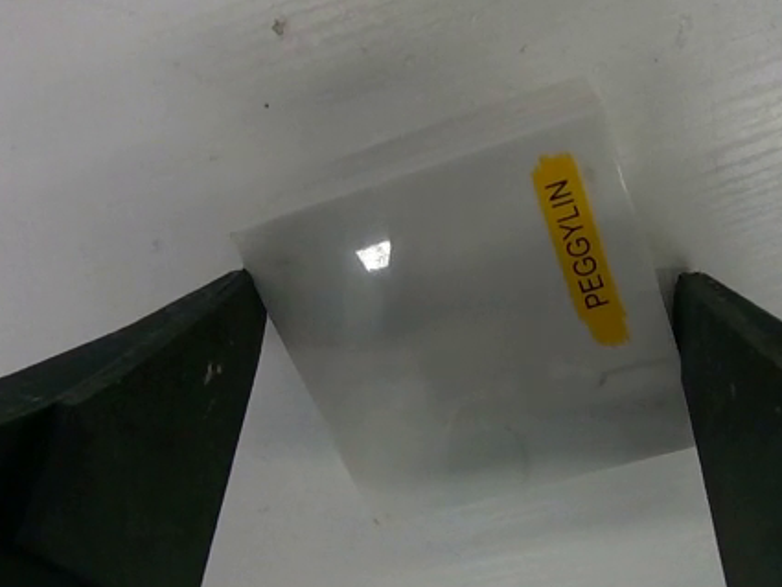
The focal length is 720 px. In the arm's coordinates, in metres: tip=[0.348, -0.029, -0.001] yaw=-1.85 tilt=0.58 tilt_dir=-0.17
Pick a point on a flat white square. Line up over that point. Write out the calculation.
Flat white square: pixel (453, 322)
Spot straight below the gripper: (465, 291)
Error right in the image ≈ -0.001 m
Error up in the image ≈ -0.002 m
Image right, in the arm's axes = (cos(yaw), sin(yaw)) = (cos(-1.85), sin(-1.85)) = (-0.276, -0.961)
Image up, in the arm's axes = (-sin(yaw), cos(yaw)) = (0.961, -0.276)
Move = error right * image right + error up * image up = -0.001 * (-0.276, -0.961) + (-0.002) * (0.961, -0.276) = (-0.002, 0.002) m
Goal = tip + move = (0.348, -0.029) + (-0.002, 0.002) = (0.346, -0.027) m
Distance to move = sqrt((-0.002)^2 + 0.002^2) = 0.003 m
Lined up before moving (within 0.02 m)? 0.003 < 0.02, so yes
